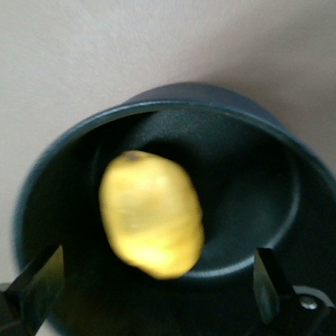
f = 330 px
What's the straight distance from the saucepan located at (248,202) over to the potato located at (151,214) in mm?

roughly 78mm

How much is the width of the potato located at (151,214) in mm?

It's about 60mm across.

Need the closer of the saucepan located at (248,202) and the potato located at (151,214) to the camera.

The nearer one is the potato.

